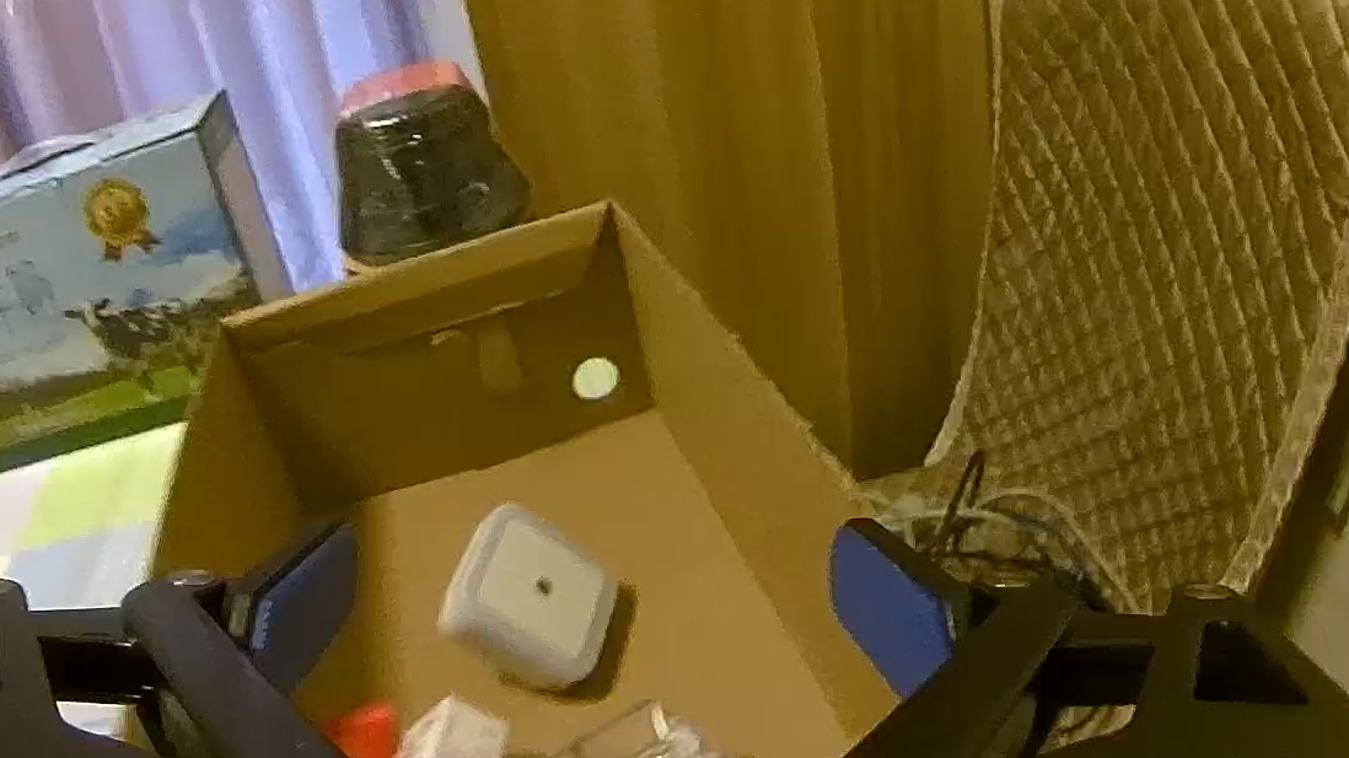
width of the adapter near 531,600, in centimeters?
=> 6.9 cm
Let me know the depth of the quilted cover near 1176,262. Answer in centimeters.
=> 58.4 cm
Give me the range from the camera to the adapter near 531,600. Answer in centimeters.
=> 35.4 cm
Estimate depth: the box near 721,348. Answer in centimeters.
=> 33.0 cm
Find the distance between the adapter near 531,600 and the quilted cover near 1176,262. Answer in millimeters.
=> 532 mm
